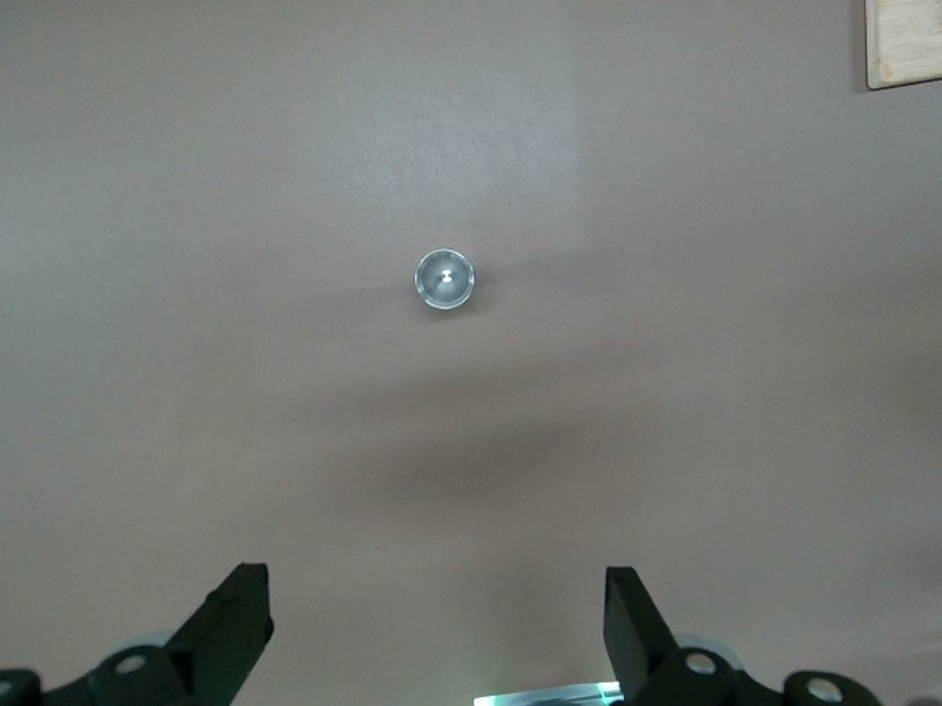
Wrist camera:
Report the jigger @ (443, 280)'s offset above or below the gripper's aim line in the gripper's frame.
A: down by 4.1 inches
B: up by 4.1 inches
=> B
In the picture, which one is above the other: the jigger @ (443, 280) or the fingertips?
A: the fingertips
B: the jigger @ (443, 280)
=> B
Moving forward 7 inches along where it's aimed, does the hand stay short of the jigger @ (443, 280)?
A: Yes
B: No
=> A
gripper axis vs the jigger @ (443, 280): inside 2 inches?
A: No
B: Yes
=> A
